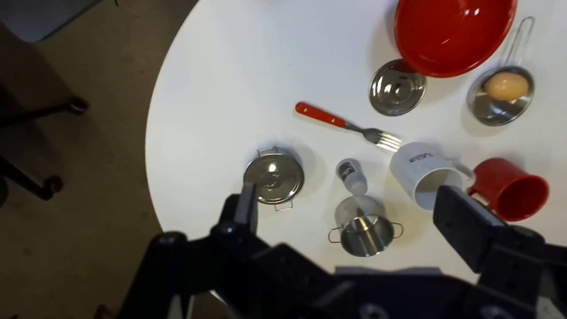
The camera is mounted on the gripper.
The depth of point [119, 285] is 172.9 centimetres.
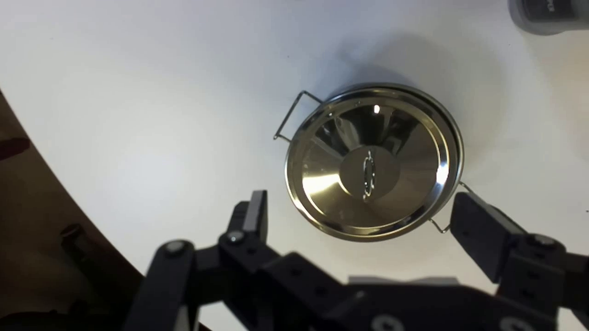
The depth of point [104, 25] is 21.8 centimetres.
